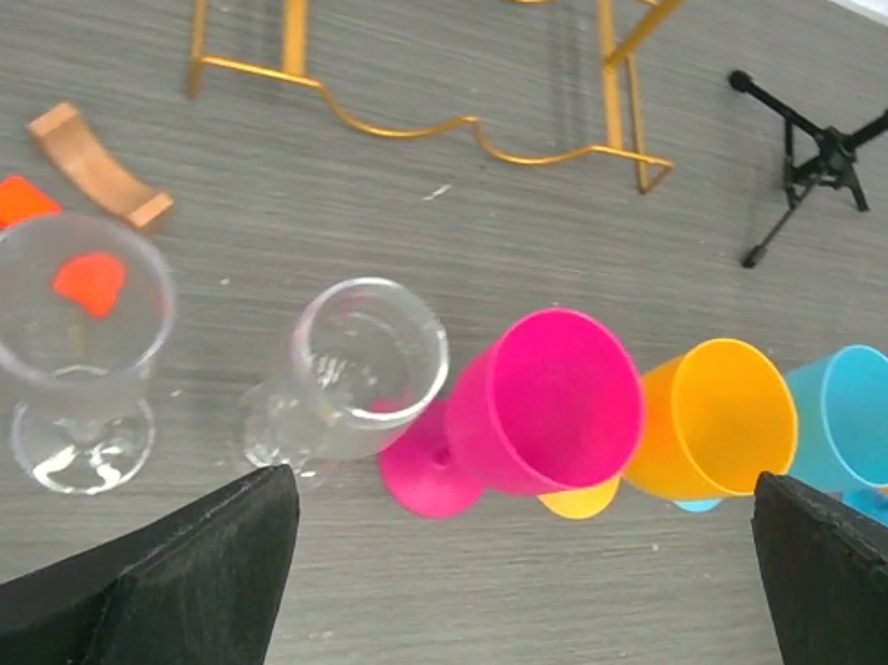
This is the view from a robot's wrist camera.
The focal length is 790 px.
**Question:** Estimate the distance between the camera and the orange block at (0, 207). Use inches.
**Answer:** ~15.8 inches

**Question:** Relative to my gripper, is the orange block at (0, 207) on the left or the right?
**Answer:** left

